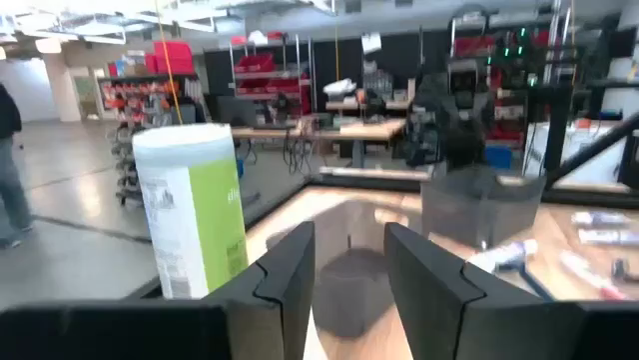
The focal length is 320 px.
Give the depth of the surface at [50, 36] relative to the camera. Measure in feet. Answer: Around 15.9 ft.
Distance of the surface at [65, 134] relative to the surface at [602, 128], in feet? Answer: Around 22.0 ft.
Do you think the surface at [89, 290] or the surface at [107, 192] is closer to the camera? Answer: The surface at [89, 290].
